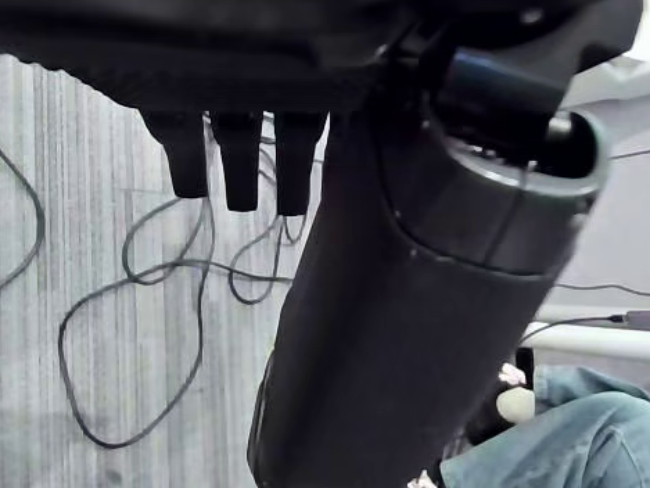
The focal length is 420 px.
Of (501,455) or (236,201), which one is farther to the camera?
(501,455)

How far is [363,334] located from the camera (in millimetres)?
62

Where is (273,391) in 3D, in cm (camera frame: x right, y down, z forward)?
(-1.0, 2.8, 7.9)

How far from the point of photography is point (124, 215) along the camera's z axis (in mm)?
661

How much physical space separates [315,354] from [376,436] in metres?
0.020

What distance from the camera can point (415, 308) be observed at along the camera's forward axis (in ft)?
0.192

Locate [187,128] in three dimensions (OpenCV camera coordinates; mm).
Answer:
(-35, -30, 106)

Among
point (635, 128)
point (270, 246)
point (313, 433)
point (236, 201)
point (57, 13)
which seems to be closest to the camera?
point (57, 13)

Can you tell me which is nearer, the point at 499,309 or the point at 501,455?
the point at 499,309

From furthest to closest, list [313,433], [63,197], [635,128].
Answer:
[635,128] → [63,197] → [313,433]

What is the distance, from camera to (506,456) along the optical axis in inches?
26.13

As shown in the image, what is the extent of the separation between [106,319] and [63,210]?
176mm

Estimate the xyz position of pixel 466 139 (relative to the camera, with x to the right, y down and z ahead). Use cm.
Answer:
(1.8, -1.4, 5.5)

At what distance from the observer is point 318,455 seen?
79mm

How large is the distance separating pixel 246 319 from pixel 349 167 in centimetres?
78.2

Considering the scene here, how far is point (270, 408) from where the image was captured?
82 mm

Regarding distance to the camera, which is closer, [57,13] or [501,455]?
[57,13]

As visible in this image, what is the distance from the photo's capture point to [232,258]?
794mm

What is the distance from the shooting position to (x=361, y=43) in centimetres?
5.1

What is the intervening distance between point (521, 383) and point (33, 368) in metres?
0.818

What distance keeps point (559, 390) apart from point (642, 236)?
2.485 ft

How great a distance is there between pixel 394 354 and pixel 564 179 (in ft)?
0.107

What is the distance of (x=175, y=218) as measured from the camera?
0.721m
